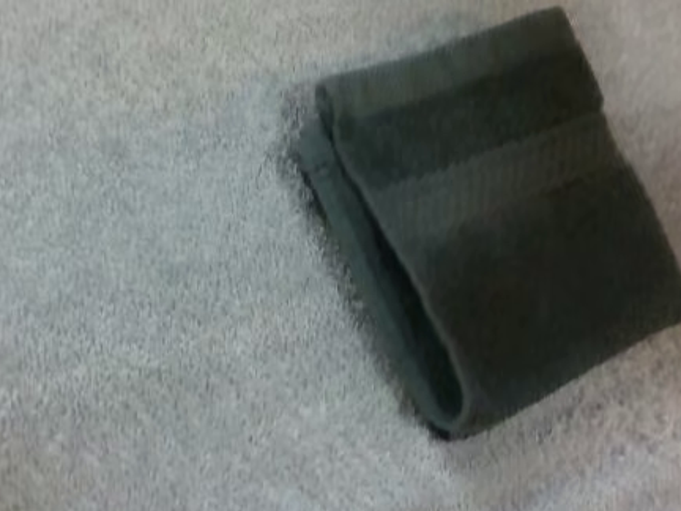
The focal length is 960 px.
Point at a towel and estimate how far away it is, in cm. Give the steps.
Pixel: (492, 220)
Edge pixels: (417, 56), (569, 380)
Apparent size = sqrt((569 - 417)**2 + (380 - 56)**2) = 358 px
True size ~ 14.3 cm
Distance from the camera = focal length * true size / apparent size = 960 * 14.3 / 358 = 38.3 cm
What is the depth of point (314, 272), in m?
0.375
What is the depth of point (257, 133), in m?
0.375
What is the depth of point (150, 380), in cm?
34.1
